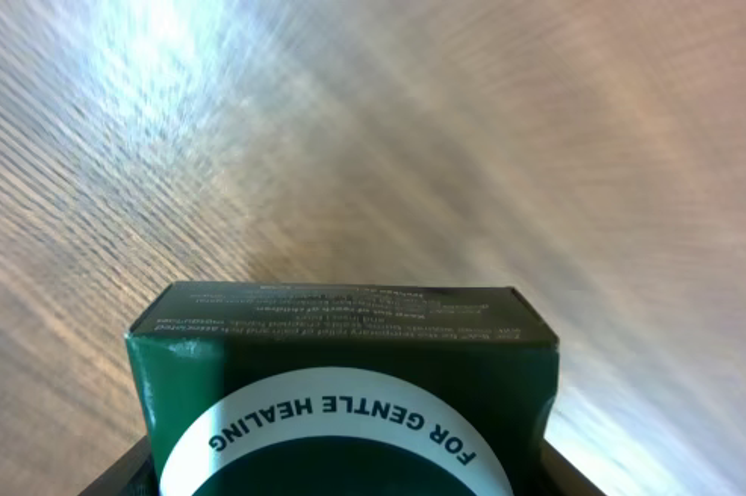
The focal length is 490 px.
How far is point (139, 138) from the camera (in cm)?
14.0
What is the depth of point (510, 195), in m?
0.162
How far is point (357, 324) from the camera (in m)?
0.075
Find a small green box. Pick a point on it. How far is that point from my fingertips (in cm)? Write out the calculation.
Where the fingertips would meet: at (342, 446), depth ≈ 9.5 cm
Small green box: at (347, 401), depth ≈ 7.1 cm
Ahead = object depth − fingertip depth = 7.1 − 9.5 = -2.4 cm
Right of the fingertips ≈ 0.1 cm
Down from the fingertips ≈ -1.5 cm
Straight-line distance = √(ahead² + right² + down²) = √((-2.4)² + 0.1² + (-1.5)²) = 2.8 cm
